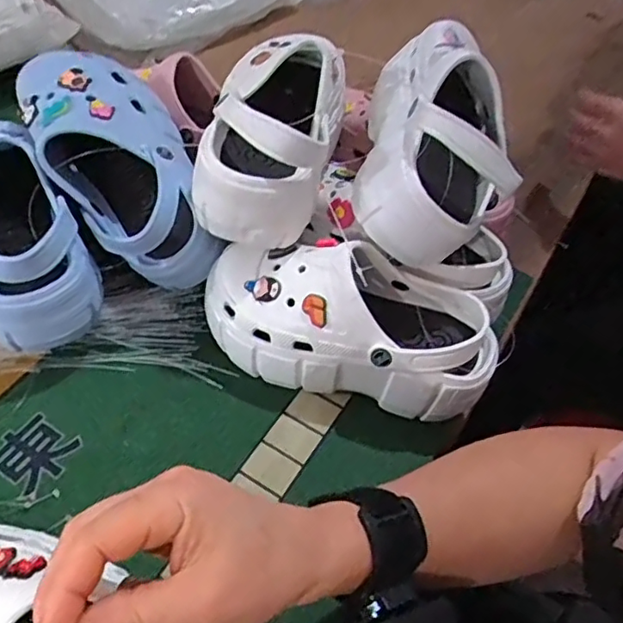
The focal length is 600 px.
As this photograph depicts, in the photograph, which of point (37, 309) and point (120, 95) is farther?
point (120, 95)

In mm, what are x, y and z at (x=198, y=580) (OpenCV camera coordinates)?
(-47, 112, 249)

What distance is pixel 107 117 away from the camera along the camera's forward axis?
517 millimetres

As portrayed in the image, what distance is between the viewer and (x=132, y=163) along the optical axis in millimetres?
537

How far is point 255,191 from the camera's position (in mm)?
436

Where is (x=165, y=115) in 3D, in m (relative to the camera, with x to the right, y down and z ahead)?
(-0.136, -0.183, 0.562)

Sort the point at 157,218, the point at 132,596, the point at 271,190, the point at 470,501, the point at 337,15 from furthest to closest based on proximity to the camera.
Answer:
the point at 337,15 > the point at 157,218 > the point at 271,190 > the point at 470,501 > the point at 132,596

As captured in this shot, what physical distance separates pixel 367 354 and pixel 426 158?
0.151 meters

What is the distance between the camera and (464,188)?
0.441m

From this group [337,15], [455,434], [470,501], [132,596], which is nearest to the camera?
[132,596]

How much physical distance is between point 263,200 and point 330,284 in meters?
0.081

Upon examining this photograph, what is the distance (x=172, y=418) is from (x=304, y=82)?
32.1 centimetres

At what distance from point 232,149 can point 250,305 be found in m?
0.124

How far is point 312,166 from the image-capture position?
1.483 ft

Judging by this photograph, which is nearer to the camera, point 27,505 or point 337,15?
point 27,505

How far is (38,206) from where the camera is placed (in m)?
0.522

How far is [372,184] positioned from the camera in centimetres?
46.1

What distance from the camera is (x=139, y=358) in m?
0.522

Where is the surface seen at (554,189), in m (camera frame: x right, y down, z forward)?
(0.302, -0.151, 0.748)

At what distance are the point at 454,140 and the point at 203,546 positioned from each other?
30.7 centimetres

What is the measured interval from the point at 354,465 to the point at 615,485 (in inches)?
8.22

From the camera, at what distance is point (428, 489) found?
1.085 feet

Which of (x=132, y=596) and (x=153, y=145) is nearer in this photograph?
(x=132, y=596)
